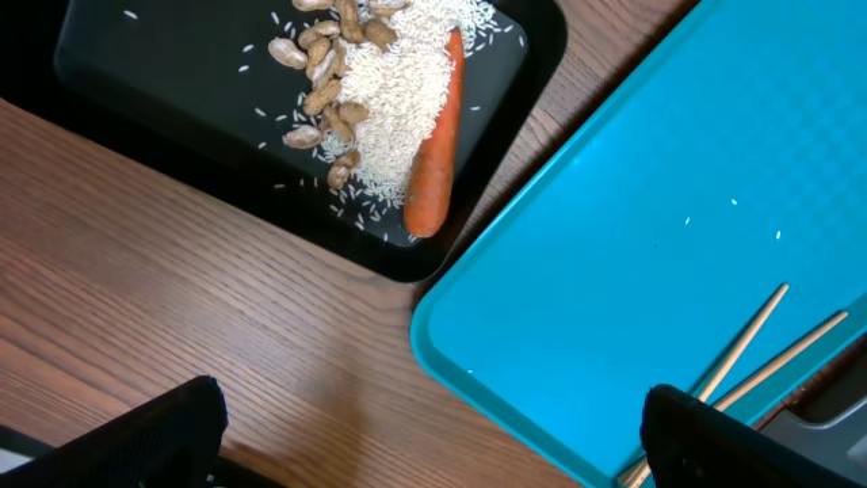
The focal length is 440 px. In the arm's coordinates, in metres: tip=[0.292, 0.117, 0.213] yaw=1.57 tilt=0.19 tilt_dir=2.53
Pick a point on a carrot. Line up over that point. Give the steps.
Carrot: pixel (428, 189)
Going straight down, the gripper lands at: (399, 201)
Error right in the picture ≈ 0.018 m
Error up in the picture ≈ 0.012 m
Picture right, in the arm's axes = (cos(yaw), sin(yaw)) = (cos(1.57), sin(1.57)) = (0.001, 1.000)
Picture up, in the arm's axes = (-sin(yaw), cos(yaw)) = (-1.000, 0.001)
Move = error right × picture right + error up × picture up = 0.018 × (0.001, 1.000) + 0.012 × (-1.000, 0.001) = (-0.012, 0.018) m
Target = tip + move = (0.292, 0.117) + (-0.012, 0.018) = (0.280, 0.135) m
Length of the move = √((-0.012)² + 0.018²) = 0.022 m
Already lined up (within 0.02 m)? 0.022 ≥ 0.02, so no
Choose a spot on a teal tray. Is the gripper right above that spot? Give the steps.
Teal tray: pixel (694, 205)
Going straight down, the gripper lands at: (399, 201)
Error right in the picture ≈ 0.217 m
Error up in the picture ≈ -0.005 m
Picture right, in the arm's axes = (cos(yaw), sin(yaw)) = (cos(1.57), sin(1.57)) = (0.001, 1.000)
Picture up, in the arm's axes = (-sin(yaw), cos(yaw)) = (-1.000, 0.001)
Move = error right × picture right + error up × picture up = 0.217 × (0.001, 1.000) + (-0.005) × (-1.000, 0.001) = (0.005, 0.217) m
Target = tip + move = (0.292, 0.117) + (0.005, 0.217) = (0.297, 0.334) m
Length of the move = √(0.005² + 0.217²) = 0.217 m
Lined up (within 0.02 m)? 0.217 ≥ 0.02, so no
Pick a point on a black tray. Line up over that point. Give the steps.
Black tray: pixel (86, 87)
Going straight down, the gripper lands at: (399, 201)
Error right in the picture ≈ -0.186 m
Error up in the picture ≈ 0.071 m
Picture right, in the arm's axes = (cos(yaw), sin(yaw)) = (cos(1.57), sin(1.57)) = (0.001, 1.000)
Picture up, in the arm's axes = (-sin(yaw), cos(yaw)) = (-1.000, 0.001)
Move = error right × picture right + error up × picture up = -0.186 × (0.001, 1.000) + 0.071 × (-1.000, 0.001) = (-0.071, -0.186) m
Target = tip + move = (0.292, 0.117) + (-0.071, -0.186) = (0.221, -0.069) m
Length of the move = √((-0.071)² + (-0.186)²) = 0.199 m
Already lined up (within 0.02 m)? 0.199 ≥ 0.02, so no
